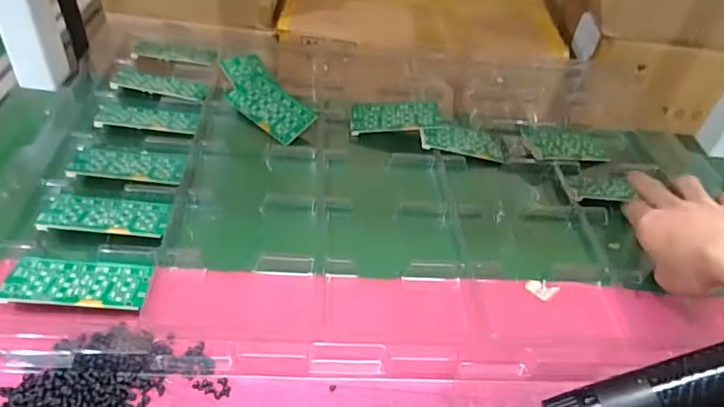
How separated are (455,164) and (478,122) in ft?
0.283

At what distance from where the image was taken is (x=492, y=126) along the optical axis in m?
0.593

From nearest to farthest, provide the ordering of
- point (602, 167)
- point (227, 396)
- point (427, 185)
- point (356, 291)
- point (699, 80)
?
point (227, 396) → point (356, 291) → point (427, 185) → point (602, 167) → point (699, 80)

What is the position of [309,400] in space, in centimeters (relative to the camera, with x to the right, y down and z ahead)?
(-3.4, 12.6, 34.3)

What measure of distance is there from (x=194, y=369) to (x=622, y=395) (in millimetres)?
268

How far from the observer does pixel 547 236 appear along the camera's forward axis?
1.575ft

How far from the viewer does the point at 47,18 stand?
20.88 inches

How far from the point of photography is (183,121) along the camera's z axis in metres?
0.533

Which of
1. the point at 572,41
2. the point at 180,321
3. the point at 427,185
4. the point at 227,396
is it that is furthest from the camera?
the point at 572,41

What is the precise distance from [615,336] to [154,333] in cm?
33.7

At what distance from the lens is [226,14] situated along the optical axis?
95.8cm

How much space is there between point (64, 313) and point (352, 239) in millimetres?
223

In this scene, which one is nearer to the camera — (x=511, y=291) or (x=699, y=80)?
(x=511, y=291)

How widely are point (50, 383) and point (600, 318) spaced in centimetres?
38.8

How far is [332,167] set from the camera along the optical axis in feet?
1.726

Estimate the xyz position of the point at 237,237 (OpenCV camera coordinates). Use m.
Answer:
(-0.102, 0.028, 0.437)

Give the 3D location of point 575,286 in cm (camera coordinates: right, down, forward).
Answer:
(17.2, 6.7, 43.6)

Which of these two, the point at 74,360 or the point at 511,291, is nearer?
the point at 74,360

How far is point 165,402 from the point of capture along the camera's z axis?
33.1 cm

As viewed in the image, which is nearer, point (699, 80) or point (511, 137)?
point (511, 137)

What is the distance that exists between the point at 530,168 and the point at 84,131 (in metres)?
0.439

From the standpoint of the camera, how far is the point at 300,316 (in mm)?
385

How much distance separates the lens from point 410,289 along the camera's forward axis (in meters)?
0.419
